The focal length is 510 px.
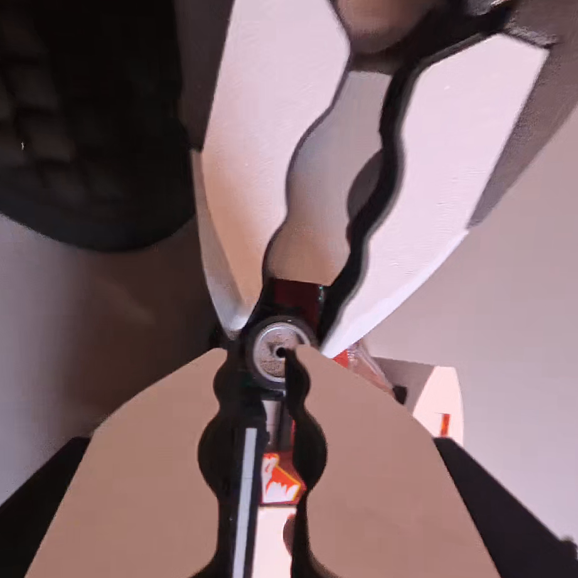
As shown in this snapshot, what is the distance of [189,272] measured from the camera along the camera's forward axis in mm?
211

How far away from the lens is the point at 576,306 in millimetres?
273

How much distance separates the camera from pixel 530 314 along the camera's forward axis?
0.264 metres

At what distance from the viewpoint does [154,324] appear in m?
0.206

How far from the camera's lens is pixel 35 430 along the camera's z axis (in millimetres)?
189

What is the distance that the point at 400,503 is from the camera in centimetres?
7.7

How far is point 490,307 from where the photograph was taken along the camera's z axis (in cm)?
25.7

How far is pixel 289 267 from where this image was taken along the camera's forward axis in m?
0.225

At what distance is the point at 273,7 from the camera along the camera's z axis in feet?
0.393
